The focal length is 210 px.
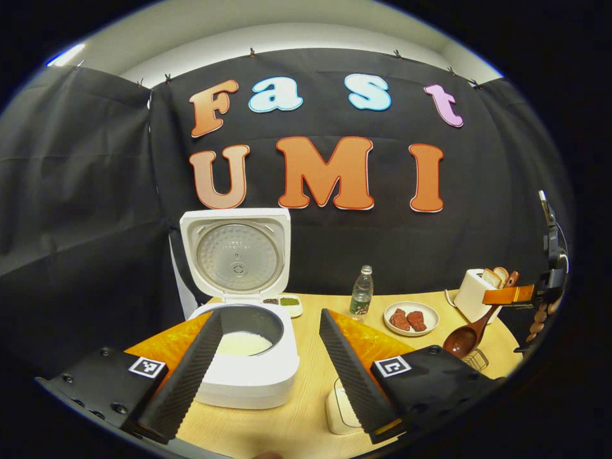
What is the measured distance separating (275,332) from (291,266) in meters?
0.430

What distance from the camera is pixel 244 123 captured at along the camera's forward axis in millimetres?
733

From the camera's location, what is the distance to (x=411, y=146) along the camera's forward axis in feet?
2.073

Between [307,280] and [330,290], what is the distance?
110mm

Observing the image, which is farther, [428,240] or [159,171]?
[159,171]

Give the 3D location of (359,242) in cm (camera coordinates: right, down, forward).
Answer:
(20.6, 5.5, 75.4)

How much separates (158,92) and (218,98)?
53.6 cm

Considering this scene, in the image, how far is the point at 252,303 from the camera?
1.553 feet

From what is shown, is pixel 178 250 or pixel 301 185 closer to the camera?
pixel 301 185

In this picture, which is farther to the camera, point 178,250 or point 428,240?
point 178,250

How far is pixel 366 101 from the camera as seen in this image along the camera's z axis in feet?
2.054

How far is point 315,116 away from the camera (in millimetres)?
678

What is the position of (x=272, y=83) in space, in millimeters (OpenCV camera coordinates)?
(-102, -730, 668)

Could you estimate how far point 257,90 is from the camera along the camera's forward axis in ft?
2.252

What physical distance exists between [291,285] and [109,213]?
870 mm

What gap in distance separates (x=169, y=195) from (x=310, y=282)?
86.4 centimetres

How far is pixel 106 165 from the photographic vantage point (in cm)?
50.0

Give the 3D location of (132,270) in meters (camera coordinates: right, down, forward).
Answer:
(-0.760, 0.213, 0.644)

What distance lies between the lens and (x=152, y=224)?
0.801m

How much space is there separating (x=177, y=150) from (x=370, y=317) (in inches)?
48.58

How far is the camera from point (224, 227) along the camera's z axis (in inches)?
15.68
